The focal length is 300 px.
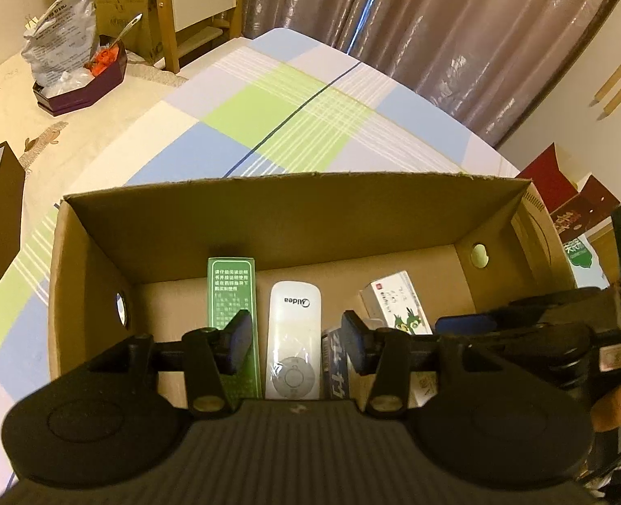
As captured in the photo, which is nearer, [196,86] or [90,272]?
[90,272]

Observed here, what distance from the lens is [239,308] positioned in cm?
18.0

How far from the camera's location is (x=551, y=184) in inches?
9.18

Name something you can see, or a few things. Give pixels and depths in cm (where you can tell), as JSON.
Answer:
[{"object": "open brown cardboard carton", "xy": [289, 210], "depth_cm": 16.9}, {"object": "long green printed box", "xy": [230, 293], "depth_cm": 18.2}, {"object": "dark red printed gift box", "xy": [569, 203]}]

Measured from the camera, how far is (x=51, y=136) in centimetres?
52.1

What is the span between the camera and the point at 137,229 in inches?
5.67

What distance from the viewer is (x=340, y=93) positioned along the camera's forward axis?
0.376 m

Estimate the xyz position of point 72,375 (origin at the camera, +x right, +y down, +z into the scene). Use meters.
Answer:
(-0.062, 0.033, 0.056)

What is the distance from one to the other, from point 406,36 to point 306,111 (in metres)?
1.073

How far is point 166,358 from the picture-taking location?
0.088 metres

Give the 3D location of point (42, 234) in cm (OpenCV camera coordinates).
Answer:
(-25.6, -1.5, 20.5)

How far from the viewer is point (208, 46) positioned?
3.152 feet

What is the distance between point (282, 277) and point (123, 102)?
719 millimetres

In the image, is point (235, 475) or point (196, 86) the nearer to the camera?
point (235, 475)

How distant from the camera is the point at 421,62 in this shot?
3.550ft

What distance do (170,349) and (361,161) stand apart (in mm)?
298

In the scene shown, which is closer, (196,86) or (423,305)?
(423,305)

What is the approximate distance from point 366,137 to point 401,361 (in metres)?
0.324
